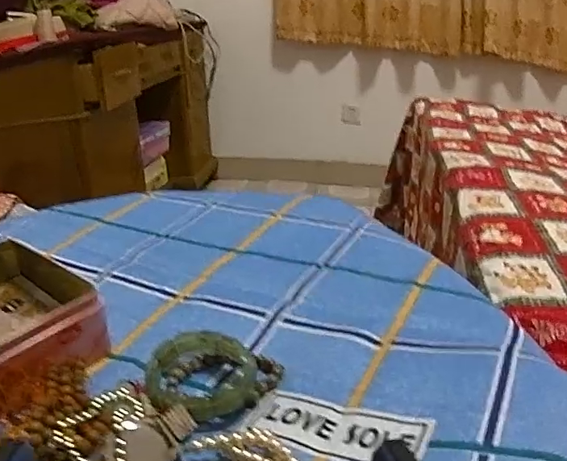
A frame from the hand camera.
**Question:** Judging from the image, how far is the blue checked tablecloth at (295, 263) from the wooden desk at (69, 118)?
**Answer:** Around 103.2 centimeters.

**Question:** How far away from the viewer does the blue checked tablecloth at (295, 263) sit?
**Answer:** It's roughly 40.0 centimeters from the lens.

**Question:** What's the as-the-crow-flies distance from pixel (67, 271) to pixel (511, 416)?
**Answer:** Approximately 29.0 centimeters.

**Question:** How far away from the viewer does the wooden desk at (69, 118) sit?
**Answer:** About 120.0 centimeters.

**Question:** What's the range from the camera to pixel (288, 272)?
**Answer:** Looks like 38.8 centimeters.

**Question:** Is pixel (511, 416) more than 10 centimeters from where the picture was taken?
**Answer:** Yes

